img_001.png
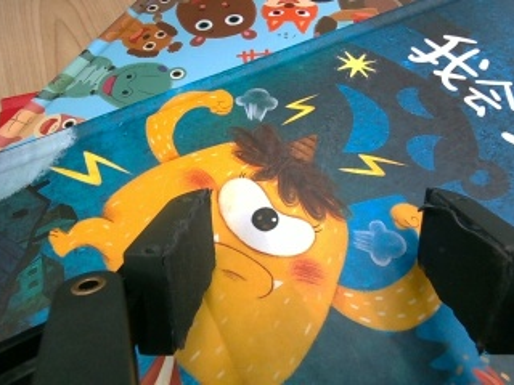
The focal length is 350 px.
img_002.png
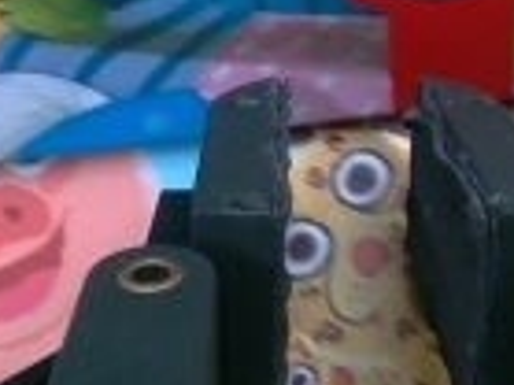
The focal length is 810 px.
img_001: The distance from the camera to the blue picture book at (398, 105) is 5.3 inches.
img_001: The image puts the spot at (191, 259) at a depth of 3.1 inches.
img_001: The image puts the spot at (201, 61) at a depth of 6.6 inches.
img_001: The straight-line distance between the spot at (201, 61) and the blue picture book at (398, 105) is 3.7 inches.
